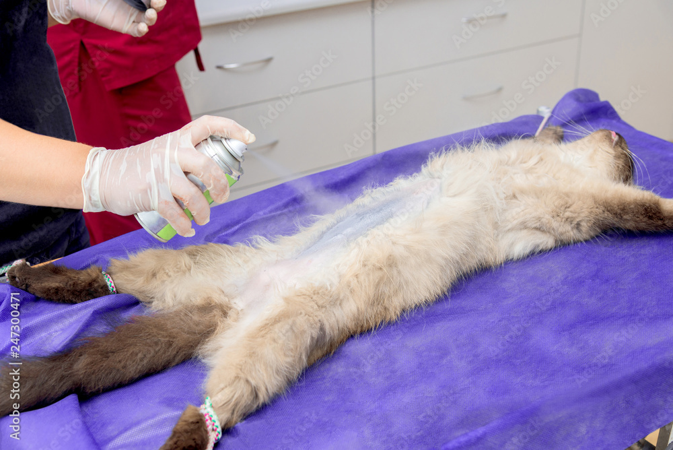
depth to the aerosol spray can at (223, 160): 62.7 centimetres
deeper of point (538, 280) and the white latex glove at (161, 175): Point (538, 280)
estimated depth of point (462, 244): 78.5 centimetres
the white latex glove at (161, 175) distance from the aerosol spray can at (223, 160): 6.3 centimetres
